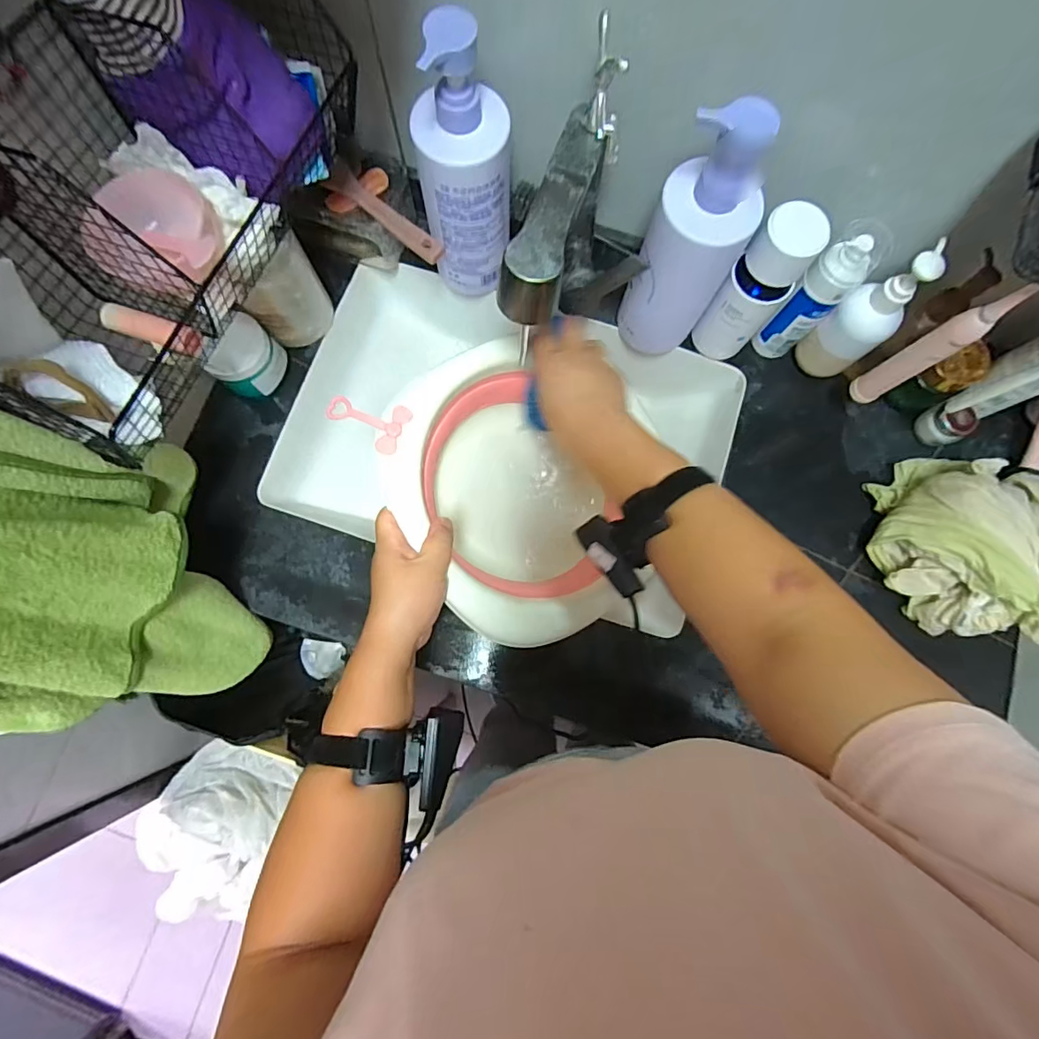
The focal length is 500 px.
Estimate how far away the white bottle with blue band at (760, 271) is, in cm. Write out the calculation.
Edges: (816, 205), (705, 355)
True span ≈ 17.6 cm
Span in the image = √((816 - 705)² + (355 - 205)²) = 187 px
Distance = focal length × true span / span in the image = 500 × 17.6 / 187 = 47.1 cm
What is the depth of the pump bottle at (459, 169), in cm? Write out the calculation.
Edges: (458, 5), (458, 294)
True span ≈ 25.7 cm
Span in the image = 294 - 5 = 289 px
Distance = focal length × true span / span in the image = 500 × 25.7 / 289 = 44.5 cm
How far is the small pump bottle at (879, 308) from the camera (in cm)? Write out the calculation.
Edges: (796, 364), (944, 244)
True span ≈ 18.0 cm
Span in the image = √((944 - 796)² + (364 - 244)²) = 191 px
Distance = focal length × true span / span in the image = 500 × 18.0 / 191 = 47.1 cm
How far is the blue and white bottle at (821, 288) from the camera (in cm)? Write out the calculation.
Edges: (753, 350), (875, 238)
True span ≈ 16.0 cm
Span in the image = √((875 - 753)² + (350 - 238)²) = 166 px
Distance = focal length × true span / span in the image = 500 × 16.0 / 166 = 48.2 cm
